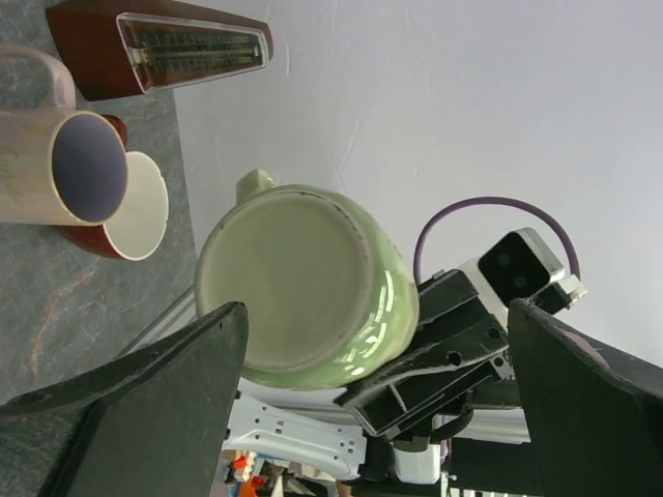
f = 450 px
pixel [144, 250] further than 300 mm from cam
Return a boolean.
true

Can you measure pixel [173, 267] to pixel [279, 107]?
Pixel [173, 267] and pixel [279, 107] sit about 297 mm from each other.

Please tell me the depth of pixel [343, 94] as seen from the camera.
The distance between the lens and pixel [343, 94] is 686 mm.

